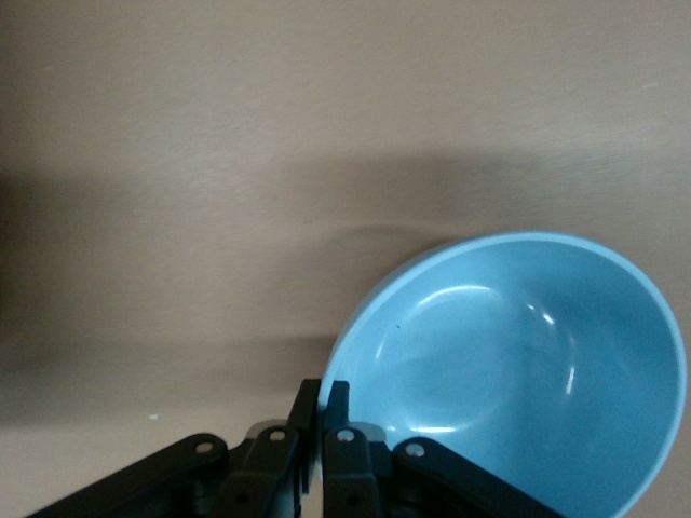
Operator: Estimate the distance from the camera to pixel (584,177). I need it in cm.
Robot: The camera is 18.7 centimeters from pixel (584,177).
Operator: distance between pixel (220,408) and the blue bowl at (518,362) (cm)? (Use "can't see it" if it's out of view.)
Robot: Looks like 14.2 centimeters.
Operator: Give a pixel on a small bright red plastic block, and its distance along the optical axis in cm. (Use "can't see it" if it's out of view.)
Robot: can't see it
Operator: Can you tell how far pixel (352,304) is from the camera (cm)?
Robot: The depth is 19.4 centimeters.
